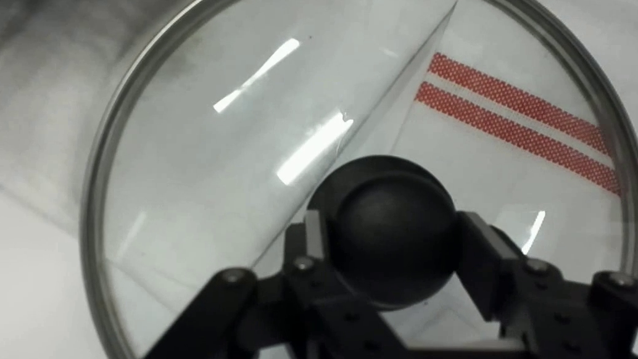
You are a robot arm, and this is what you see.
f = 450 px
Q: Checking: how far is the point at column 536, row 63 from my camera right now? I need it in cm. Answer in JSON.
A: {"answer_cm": 21.9}
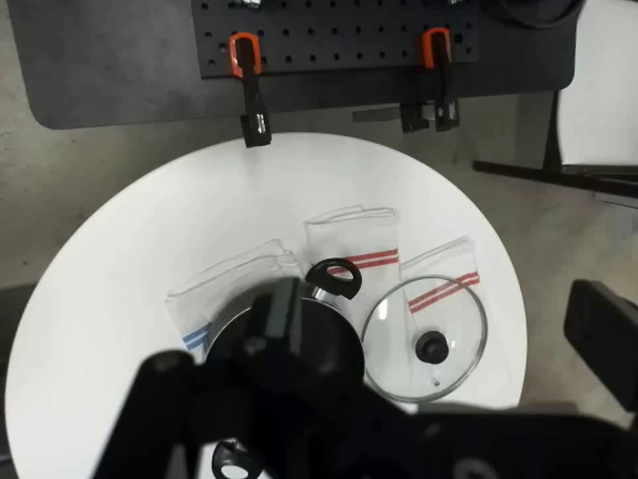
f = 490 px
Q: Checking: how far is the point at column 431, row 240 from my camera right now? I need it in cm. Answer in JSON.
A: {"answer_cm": 84.1}
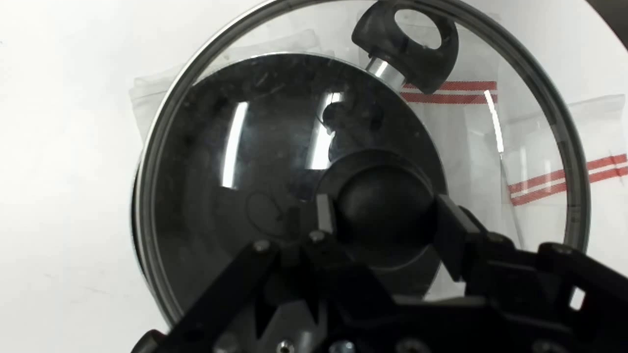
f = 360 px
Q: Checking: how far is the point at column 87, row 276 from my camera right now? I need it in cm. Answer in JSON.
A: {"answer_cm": 37.8}
